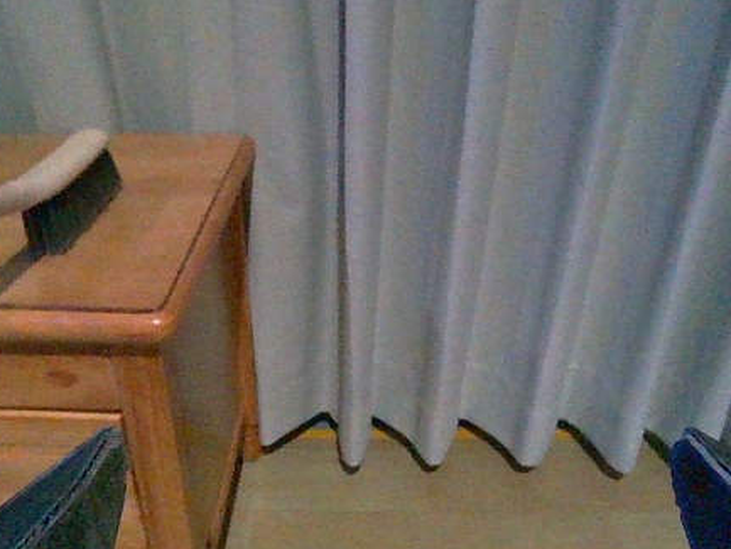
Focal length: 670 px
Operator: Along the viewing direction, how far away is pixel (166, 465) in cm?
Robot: 51.5 cm
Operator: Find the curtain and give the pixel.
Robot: (559, 146)
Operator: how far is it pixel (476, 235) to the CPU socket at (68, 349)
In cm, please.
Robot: not in view
